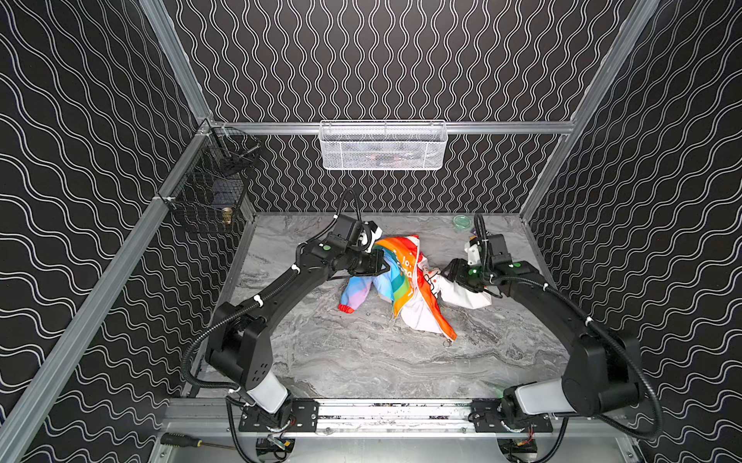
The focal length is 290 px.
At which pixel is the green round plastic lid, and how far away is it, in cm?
(461, 220), 118.2 cm
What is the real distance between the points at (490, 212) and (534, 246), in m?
0.223
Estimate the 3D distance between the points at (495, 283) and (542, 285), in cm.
10.3
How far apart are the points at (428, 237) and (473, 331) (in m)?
0.401
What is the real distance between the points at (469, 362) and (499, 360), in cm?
9.1
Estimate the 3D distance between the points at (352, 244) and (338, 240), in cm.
5.0
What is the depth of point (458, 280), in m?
0.772
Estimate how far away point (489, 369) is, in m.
0.836
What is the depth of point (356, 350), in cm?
86.7
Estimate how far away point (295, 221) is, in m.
1.203
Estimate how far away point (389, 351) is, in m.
0.865
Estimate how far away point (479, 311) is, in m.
0.948
